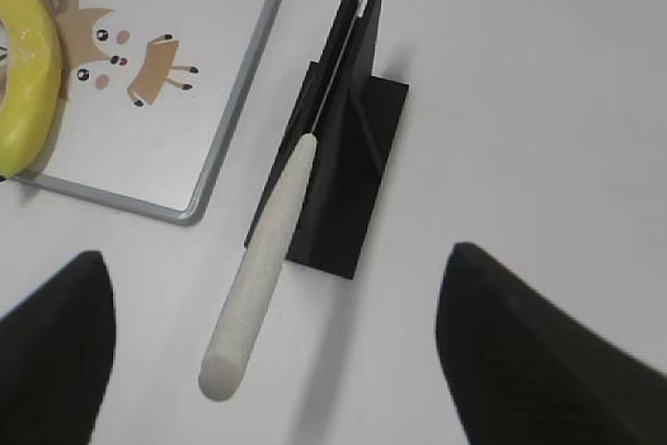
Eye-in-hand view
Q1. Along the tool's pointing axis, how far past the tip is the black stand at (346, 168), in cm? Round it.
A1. 29 cm

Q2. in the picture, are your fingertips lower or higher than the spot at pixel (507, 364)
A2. higher

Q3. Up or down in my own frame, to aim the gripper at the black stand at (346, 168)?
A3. down

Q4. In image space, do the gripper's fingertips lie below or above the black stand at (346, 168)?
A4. below

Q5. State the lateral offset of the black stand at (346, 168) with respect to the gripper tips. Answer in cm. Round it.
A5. 5 cm to the right

